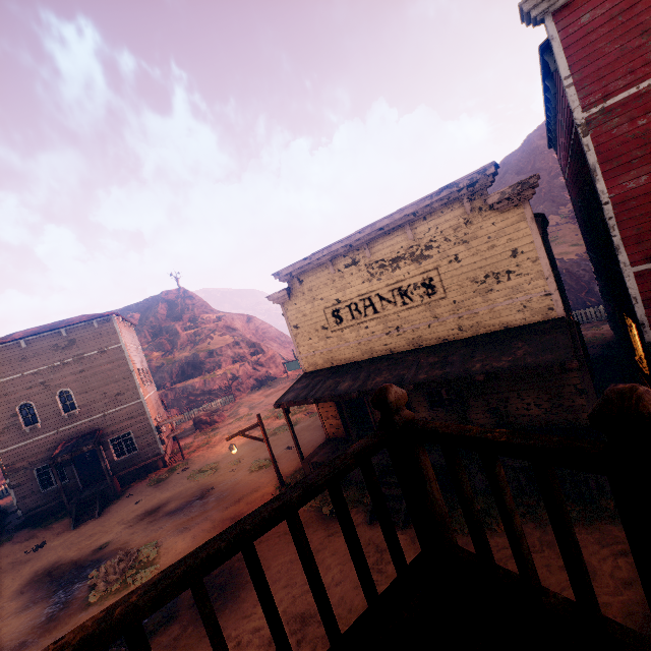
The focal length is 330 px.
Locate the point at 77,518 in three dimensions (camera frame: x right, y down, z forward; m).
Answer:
(-13.55, 10.55, 17.81)

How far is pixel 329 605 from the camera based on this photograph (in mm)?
1365

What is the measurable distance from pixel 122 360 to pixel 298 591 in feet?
63.5

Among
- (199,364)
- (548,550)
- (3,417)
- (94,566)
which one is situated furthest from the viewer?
(199,364)

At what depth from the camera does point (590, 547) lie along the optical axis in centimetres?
688

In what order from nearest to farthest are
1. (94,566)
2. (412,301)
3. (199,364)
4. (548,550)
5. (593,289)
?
(548,550) → (412,301) → (94,566) → (593,289) → (199,364)

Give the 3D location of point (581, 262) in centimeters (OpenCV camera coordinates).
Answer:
(2118, -518, 2695)

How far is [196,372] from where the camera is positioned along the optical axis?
4469 centimetres

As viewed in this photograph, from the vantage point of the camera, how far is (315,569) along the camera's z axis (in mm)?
1359

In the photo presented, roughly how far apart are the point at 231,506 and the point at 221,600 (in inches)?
205

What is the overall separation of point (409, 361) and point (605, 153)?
7393 millimetres

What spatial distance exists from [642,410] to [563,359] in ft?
26.3

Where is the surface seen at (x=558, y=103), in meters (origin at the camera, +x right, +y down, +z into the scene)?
(7.32, -6.97, 10.20)

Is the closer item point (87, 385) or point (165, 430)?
point (87, 385)

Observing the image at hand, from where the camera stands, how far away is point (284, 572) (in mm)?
9180

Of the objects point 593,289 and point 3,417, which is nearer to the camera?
point 3,417

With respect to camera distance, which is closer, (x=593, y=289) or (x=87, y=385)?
(x=87, y=385)

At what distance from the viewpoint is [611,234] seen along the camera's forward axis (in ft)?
26.9

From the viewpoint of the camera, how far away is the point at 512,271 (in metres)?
9.51

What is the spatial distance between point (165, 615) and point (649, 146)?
17175 millimetres

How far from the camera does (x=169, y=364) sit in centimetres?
4581

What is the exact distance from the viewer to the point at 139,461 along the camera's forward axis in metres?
21.8

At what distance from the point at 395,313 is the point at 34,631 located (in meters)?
15.4
